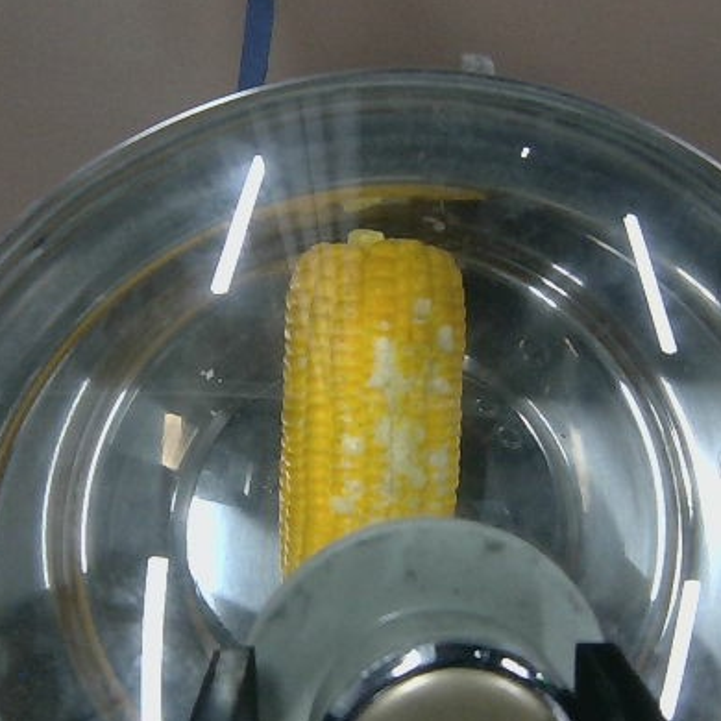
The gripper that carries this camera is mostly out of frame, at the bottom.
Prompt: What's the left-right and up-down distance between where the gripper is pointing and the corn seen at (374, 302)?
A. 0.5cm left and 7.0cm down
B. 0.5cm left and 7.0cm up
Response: B

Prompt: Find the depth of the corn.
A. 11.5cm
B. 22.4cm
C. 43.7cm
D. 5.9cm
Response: B

